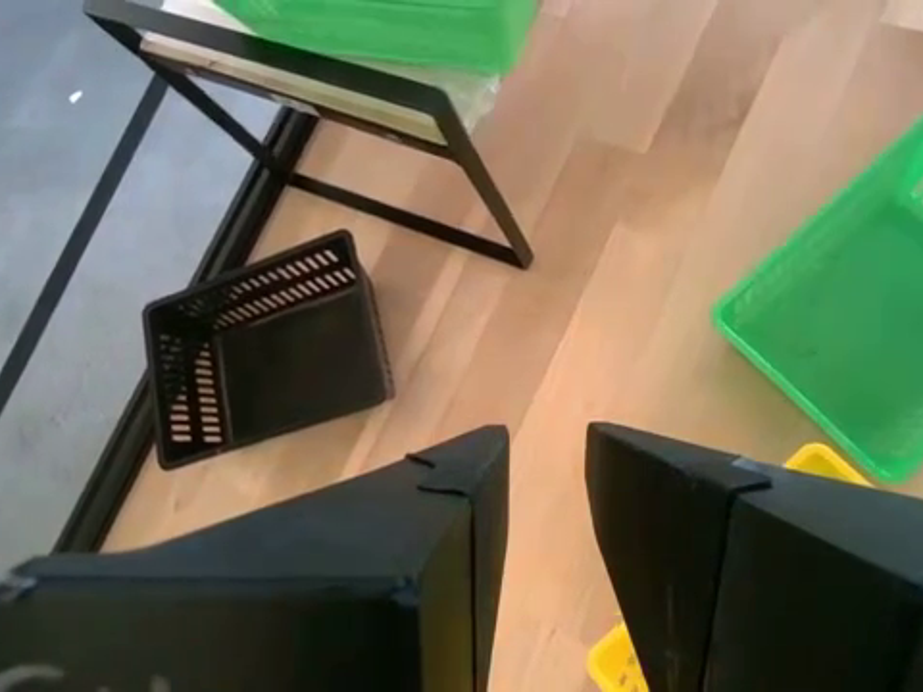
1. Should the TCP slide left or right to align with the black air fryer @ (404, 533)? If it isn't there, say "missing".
missing
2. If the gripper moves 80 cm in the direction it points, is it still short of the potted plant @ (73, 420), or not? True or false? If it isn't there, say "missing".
missing
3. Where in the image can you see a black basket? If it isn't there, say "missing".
(266, 368)
